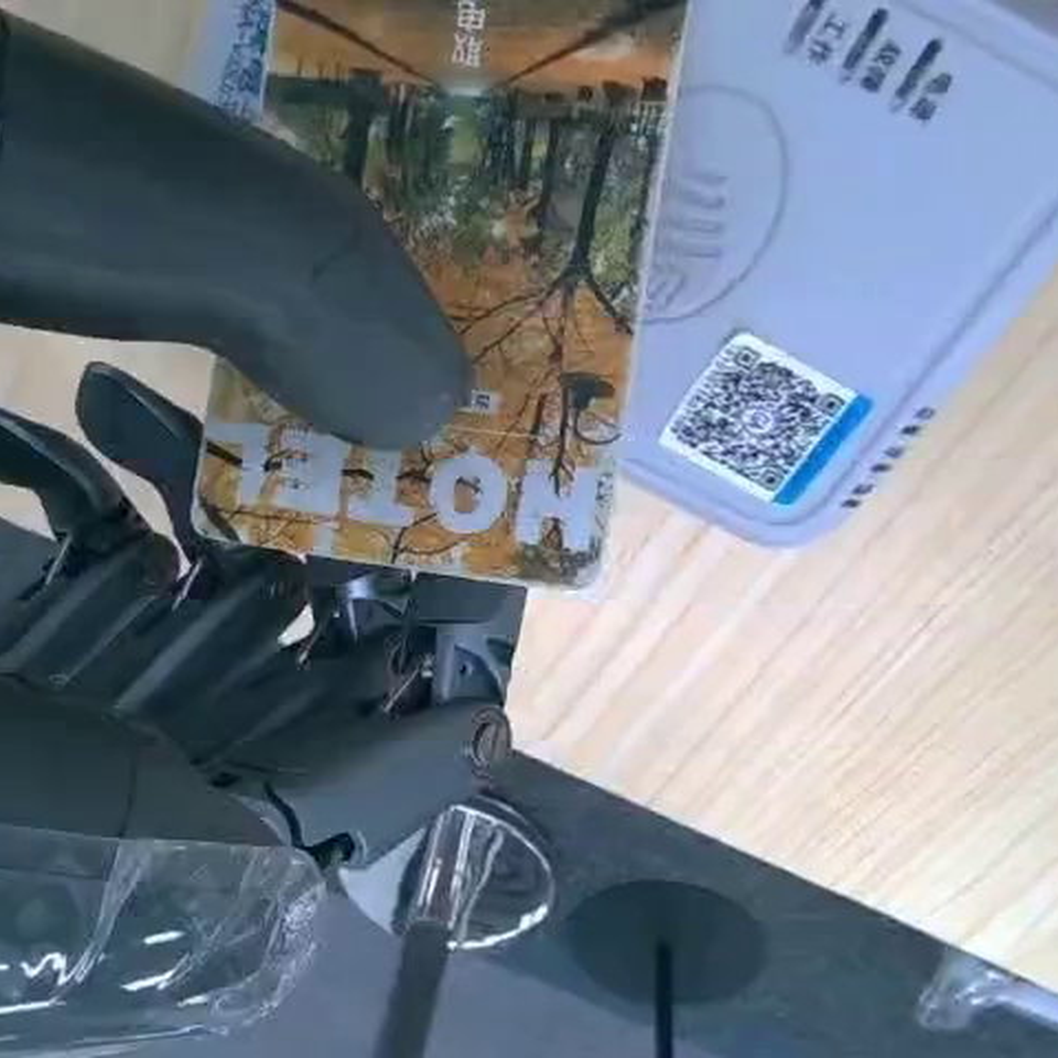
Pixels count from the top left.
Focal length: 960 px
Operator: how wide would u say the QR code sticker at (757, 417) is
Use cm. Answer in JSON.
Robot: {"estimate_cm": 2.5}
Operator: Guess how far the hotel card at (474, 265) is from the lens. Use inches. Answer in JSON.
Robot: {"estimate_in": 5.0}
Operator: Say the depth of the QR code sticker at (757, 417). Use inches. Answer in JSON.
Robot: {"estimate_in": 6.0}
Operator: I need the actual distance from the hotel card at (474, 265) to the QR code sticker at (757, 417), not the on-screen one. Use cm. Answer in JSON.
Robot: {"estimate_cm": 5.5}
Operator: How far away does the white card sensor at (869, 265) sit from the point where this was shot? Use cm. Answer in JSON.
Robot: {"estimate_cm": 13.5}
